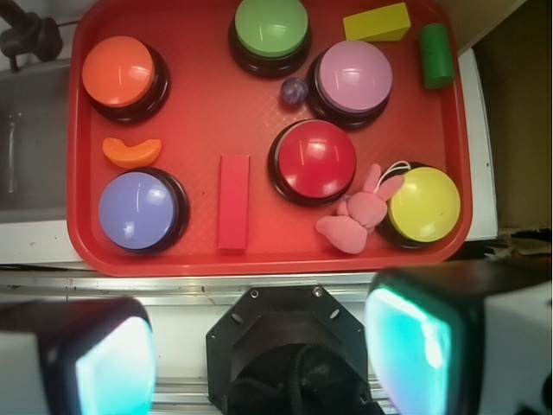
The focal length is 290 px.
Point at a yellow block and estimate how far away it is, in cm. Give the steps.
Pixel: (377, 23)
Endpoints: (344, 35), (410, 19)
Size in the image = √((410 − 344)² + (35 − 19)²) = 68 px
Physical size ≈ 6.7 cm
Depth = focal length × physical size ÷ size in the image = 290 × 6.7 ÷ 68 = 28.6 cm
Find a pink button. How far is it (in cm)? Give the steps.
Pixel: (356, 78)
Endpoints: (351, 42), (357, 115)
Size in the image = √((357 − 351)² + (115 − 42)²) = 73 px
Physical size ≈ 6.9 cm
Depth = focal length × physical size ÷ size in the image = 290 × 6.9 ÷ 73 = 27.4 cm
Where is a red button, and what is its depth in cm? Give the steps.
Pixel: (313, 158)
Endpoints: (312, 119), (312, 207)
Size in the image = 207 − 119 = 88 px
Physical size ≈ 8.2 cm
Depth = focal length × physical size ÷ size in the image = 290 × 8.2 ÷ 88 = 27.0 cm
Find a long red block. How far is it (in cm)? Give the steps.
Pixel: (234, 202)
Endpoints: (231, 249), (235, 154)
Size in the image = √((235 − 231)² + (249 − 154)²) = 95 px
Physical size ≈ 9.1 cm
Depth = focal length × physical size ÷ size in the image = 290 × 9.1 ÷ 95 = 27.8 cm
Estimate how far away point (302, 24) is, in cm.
25.9
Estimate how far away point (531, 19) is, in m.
0.245
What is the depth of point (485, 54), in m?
0.302
